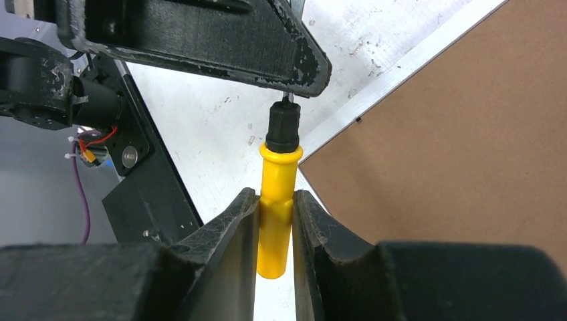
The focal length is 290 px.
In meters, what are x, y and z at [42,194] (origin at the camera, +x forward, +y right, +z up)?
(0.484, -0.404, -0.059)

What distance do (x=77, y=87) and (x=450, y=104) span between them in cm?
41.5

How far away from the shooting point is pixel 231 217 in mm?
101

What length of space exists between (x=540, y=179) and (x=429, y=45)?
0.433 feet

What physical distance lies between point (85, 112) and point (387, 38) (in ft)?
1.209

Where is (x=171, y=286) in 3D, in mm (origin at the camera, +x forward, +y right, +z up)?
(42, -16, -19)

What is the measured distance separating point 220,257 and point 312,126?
25.2 centimetres

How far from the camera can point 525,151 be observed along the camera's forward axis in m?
0.213

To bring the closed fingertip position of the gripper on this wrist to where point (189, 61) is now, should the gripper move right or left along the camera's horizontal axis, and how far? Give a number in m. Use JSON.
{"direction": "left", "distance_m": 0.028}

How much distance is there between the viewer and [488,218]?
0.218 metres

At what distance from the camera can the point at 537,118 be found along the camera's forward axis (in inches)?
8.34

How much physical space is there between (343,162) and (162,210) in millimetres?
243

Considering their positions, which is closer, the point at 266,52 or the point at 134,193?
the point at 266,52

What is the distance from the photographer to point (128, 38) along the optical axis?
0.101 m

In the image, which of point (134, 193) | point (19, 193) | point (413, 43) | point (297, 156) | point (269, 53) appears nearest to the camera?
point (269, 53)

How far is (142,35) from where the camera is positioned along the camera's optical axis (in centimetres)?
10.0

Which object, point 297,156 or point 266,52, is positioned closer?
point 266,52

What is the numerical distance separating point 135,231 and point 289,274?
22.5 cm

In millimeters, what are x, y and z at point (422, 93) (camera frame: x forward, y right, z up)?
(244, 120, 56)

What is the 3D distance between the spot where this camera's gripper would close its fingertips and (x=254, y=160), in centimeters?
18.2

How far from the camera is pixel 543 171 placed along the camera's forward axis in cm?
20.8

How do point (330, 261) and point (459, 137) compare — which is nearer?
point (330, 261)

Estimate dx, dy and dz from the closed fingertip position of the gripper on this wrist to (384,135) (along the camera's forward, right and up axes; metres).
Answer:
(0.105, 0.093, 0.040)

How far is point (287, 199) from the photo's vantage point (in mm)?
134

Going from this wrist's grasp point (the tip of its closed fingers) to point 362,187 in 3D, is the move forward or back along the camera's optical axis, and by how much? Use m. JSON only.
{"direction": "forward", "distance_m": 0.109}

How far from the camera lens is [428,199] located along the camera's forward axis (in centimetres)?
23.6

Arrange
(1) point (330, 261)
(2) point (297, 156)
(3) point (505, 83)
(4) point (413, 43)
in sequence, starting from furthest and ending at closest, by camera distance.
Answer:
(4) point (413, 43) > (3) point (505, 83) > (2) point (297, 156) > (1) point (330, 261)
